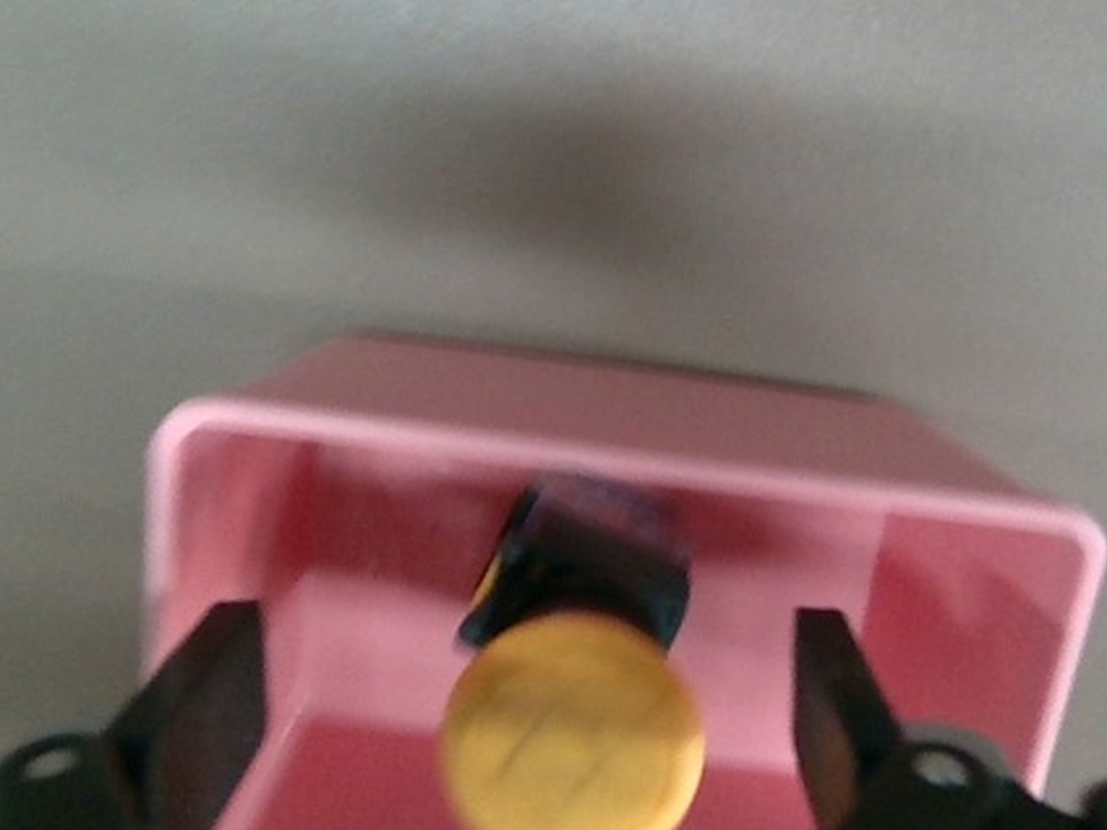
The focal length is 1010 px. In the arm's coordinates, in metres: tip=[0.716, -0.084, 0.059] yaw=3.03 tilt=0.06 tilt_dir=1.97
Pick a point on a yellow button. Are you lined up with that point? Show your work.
Yellow button: pixel (573, 726)
Spot straight below the gripper: (538, 643)
Error right in the image: about 0.005 m
Error up in the image: about -0.003 m
Image right, in the arm's axes = (cos(yaw), sin(yaw)) = (cos(3.03), sin(3.03)) = (-0.994, 0.111)
Image up, in the arm's axes = (-sin(yaw), cos(yaw)) = (-0.111, -0.994)
Move = error right * image right + error up * image up = 0.005 * (-0.994, 0.111) + (-0.003) * (-0.111, -0.994) = (-0.005, 0.004) m
Target = tip + move = (0.716, -0.084) + (-0.005, 0.004) = (0.711, -0.080) m
Length of the move = sqrt((-0.005)^2 + 0.004^2) = 0.006 m
Lined up (within 0.02 m)? 0.006 < 0.02, so yes
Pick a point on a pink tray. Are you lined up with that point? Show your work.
Pink tray: pixel (340, 491)
Spot straight below the gripper: (538, 643)
Error right in the image: about -0.045 m
Error up in the image: about 0.002 m
Image right, in the arm's axes = (cos(yaw), sin(yaw)) = (cos(3.03), sin(3.03)) = (-0.994, 0.111)
Image up, in the arm's axes = (-sin(yaw), cos(yaw)) = (-0.111, -0.994)
Move = error right * image right + error up * image up = -0.045 * (-0.994, 0.111) + 0.002 * (-0.111, -0.994) = (0.045, -0.007) m
Target = tip + move = (0.716, -0.084) + (0.045, -0.007) = (0.761, -0.091) m
Length of the move = sqrt(0.045^2 + (-0.007)^2) = 0.046 m
Lined up (within 0.02 m)? 0.046 >= 0.02, so no
